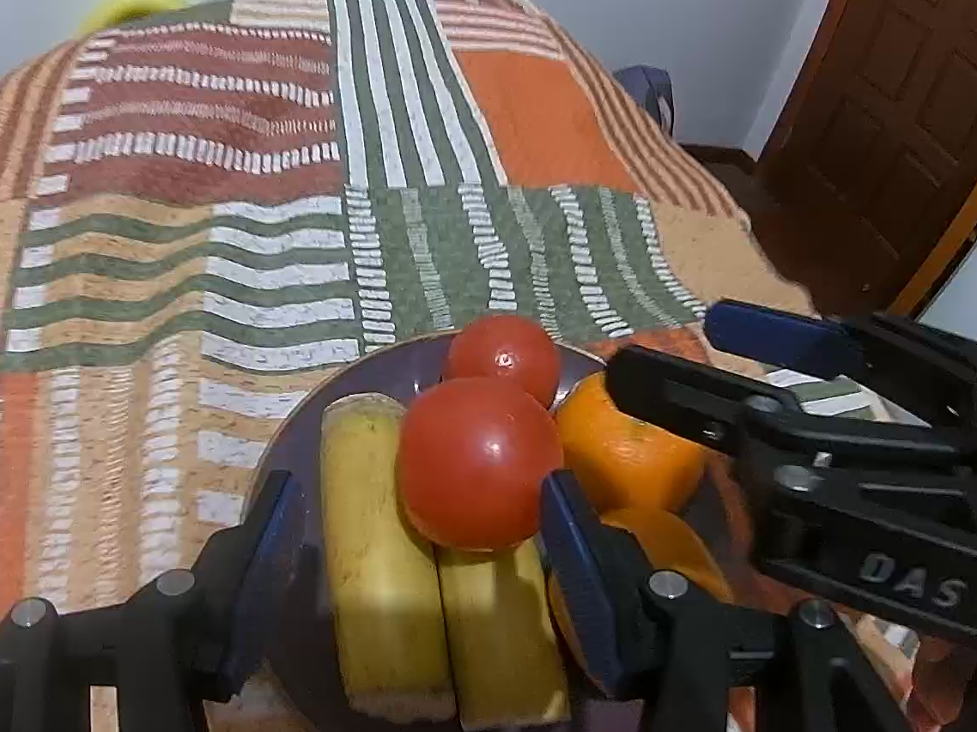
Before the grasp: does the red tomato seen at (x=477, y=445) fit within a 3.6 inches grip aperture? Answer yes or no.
Yes.
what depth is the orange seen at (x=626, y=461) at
Roughly 6.8 inches.
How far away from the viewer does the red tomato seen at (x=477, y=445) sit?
Roughly 5.1 inches.
